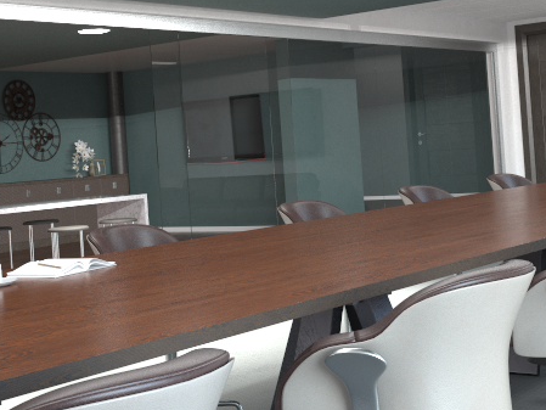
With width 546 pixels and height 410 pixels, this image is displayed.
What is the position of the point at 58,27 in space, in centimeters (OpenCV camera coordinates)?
(-160, -133, 798)

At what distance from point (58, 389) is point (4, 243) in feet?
39.5

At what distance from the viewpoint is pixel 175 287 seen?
258 cm

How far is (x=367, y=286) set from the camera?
2400 mm

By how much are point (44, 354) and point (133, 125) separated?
1317 centimetres

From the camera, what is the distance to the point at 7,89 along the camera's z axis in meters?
13.5

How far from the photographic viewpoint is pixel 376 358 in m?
2.06

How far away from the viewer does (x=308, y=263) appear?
9.56ft

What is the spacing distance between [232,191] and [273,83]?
0.98m

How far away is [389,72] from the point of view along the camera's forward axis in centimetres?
960

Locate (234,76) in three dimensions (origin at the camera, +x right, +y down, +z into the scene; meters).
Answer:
(-0.29, -0.95, 7.87)

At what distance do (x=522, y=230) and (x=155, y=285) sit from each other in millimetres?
1351

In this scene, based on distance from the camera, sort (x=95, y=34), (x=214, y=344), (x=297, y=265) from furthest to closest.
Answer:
1. (x=95, y=34)
2. (x=214, y=344)
3. (x=297, y=265)

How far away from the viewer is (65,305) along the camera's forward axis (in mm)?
2385

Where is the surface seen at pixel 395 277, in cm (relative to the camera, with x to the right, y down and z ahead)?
(28, 17, 250)

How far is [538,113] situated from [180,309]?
9.61 meters

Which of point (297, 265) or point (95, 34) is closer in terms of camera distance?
point (297, 265)

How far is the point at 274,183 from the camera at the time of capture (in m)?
8.23

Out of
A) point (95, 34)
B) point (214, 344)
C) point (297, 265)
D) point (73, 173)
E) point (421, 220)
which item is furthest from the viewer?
point (73, 173)

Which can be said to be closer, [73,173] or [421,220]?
[421,220]

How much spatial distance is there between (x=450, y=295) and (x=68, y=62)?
37.4ft

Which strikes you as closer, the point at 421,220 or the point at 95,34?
the point at 421,220

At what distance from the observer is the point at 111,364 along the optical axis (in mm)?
1783
